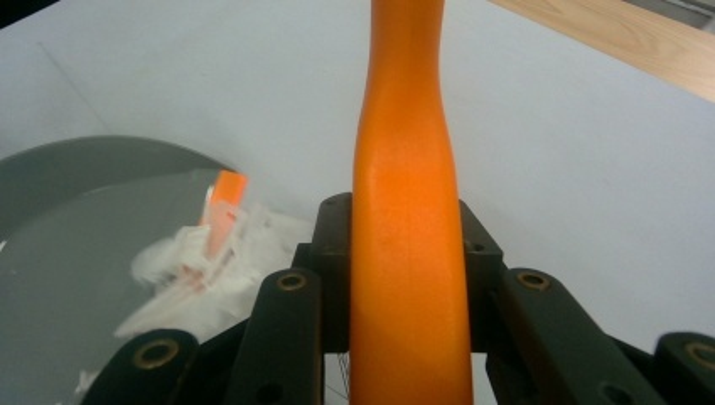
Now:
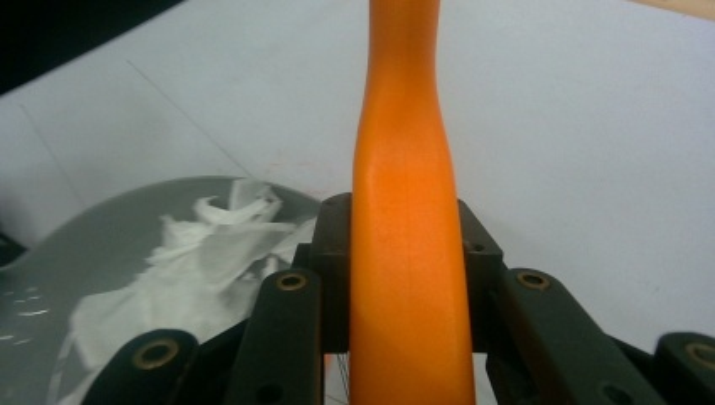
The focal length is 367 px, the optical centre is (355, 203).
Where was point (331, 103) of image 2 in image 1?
[231, 108]
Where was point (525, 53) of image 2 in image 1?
hidden
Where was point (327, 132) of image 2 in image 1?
[222, 138]
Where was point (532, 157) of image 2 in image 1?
hidden
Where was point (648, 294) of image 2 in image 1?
hidden
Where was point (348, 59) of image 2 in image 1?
[255, 62]
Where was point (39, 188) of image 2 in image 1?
out of view
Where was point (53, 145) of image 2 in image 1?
out of view
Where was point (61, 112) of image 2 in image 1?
out of view
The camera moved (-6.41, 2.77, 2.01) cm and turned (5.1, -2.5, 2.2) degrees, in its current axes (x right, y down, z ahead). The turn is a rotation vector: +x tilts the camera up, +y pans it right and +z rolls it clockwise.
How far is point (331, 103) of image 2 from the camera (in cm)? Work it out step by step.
In image 1: (231, 108)
Lens distortion: small
With the camera's turn undone = (231, 108) rotated by (-5.1, 2.5, -2.2) degrees = (248, 148)
Parallax in x = 248 - 331 = -83 px
Pixels from centre = 248 - 355 = -107 px
Depth = (focal length * move right - pixels from centre * move ahead) / parallax = (367 * (-6.41) - (-107) * 2.01) / (-83) = (-2352.47 - (-215.07)) / (-83) = -2137.4 / (-83) = 25.8 cm
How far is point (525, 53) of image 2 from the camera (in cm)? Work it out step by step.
In image 1: hidden, so can't triangulate
Estimated depth ≈ 25.7 cm
